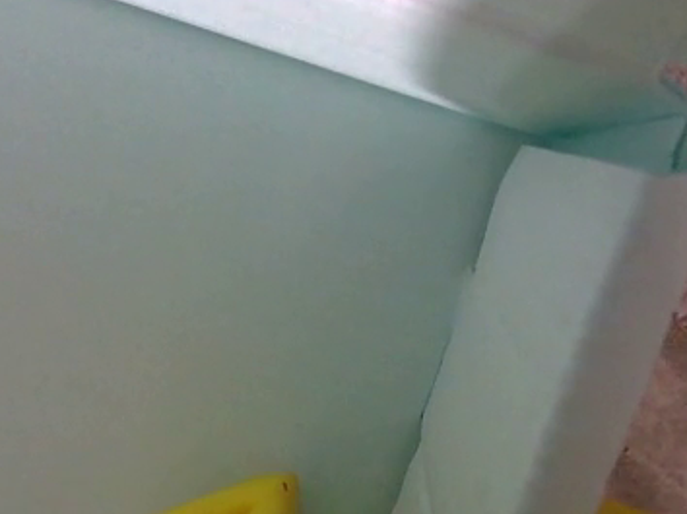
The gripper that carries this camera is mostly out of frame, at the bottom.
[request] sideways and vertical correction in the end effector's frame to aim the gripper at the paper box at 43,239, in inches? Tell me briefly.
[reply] Move 1.6 in left and 1.2 in up.
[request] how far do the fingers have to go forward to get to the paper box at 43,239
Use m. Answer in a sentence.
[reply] The fingertips would draw even with the paper box at 43,239 after a forward move of 0.011 m.
